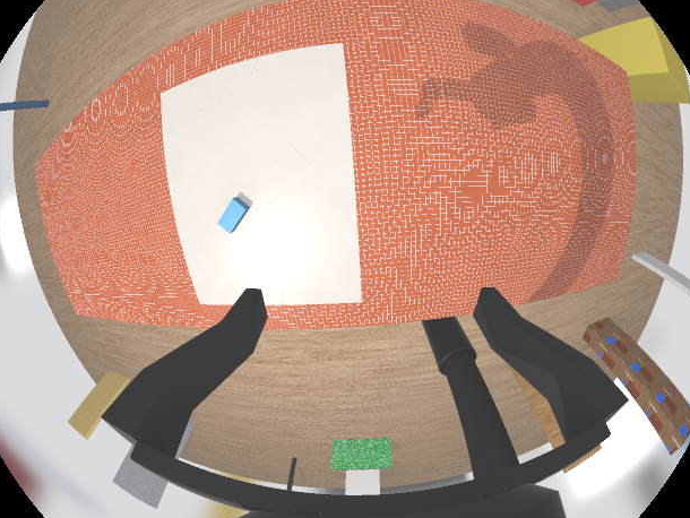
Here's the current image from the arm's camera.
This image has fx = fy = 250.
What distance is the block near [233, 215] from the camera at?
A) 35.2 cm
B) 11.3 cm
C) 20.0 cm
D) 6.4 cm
A

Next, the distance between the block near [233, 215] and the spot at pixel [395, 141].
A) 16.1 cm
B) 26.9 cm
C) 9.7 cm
B

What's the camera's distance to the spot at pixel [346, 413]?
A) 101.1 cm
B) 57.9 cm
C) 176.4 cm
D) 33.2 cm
C

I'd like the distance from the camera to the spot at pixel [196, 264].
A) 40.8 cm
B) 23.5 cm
A

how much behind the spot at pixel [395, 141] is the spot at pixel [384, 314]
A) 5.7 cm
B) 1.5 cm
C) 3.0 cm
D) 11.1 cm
D

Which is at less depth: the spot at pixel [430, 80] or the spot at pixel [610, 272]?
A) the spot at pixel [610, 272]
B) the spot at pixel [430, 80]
B

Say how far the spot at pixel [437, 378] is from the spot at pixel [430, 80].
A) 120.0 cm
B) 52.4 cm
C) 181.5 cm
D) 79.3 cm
C

